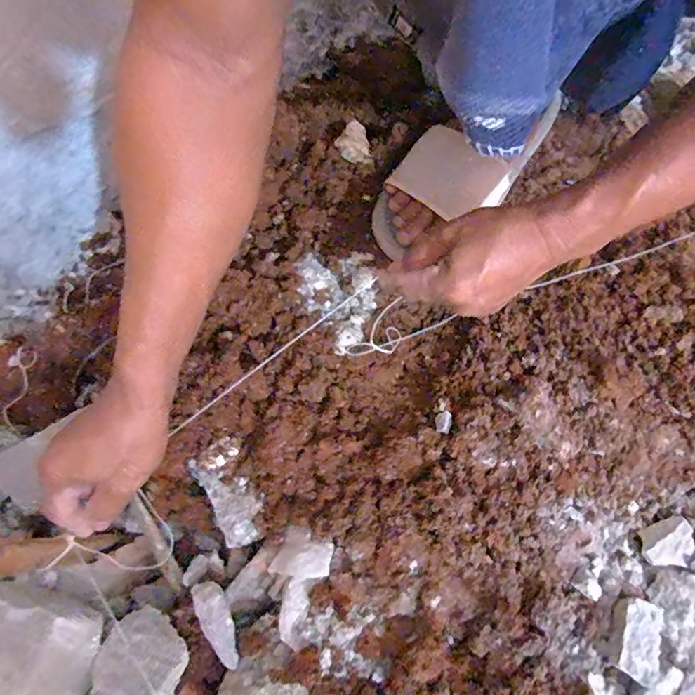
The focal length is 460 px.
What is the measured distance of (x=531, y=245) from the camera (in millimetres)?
303

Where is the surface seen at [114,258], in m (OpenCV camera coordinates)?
(-0.265, -0.101, 0.522)

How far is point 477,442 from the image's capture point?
35.4cm

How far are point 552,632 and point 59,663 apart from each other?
1.186ft

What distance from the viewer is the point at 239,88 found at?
0.25m

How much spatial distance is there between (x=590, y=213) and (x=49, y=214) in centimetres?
51.2

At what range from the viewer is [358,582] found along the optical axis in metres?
0.36

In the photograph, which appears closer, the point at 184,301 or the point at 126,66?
the point at 126,66

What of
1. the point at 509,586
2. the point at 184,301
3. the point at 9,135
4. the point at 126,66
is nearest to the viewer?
the point at 126,66

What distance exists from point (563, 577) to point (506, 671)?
77 millimetres

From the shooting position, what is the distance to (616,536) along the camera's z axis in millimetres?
357

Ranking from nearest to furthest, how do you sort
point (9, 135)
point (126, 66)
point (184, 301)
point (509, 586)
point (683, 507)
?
point (126, 66) < point (184, 301) < point (509, 586) < point (683, 507) < point (9, 135)

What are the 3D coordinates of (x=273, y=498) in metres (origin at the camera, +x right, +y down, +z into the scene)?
(-0.063, 0.128, 0.390)

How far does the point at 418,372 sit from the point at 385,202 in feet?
0.60

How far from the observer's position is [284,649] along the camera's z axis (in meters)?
0.34

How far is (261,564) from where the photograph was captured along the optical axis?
37.7 cm

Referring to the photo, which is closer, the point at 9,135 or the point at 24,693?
the point at 24,693

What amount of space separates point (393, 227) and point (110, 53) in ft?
1.01

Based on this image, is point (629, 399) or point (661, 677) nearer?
point (661, 677)

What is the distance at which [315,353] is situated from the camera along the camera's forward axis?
1.393 ft

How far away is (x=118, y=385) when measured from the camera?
0.31m

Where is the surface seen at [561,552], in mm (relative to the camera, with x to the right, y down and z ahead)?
(162, 155, 348)

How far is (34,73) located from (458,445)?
473 mm
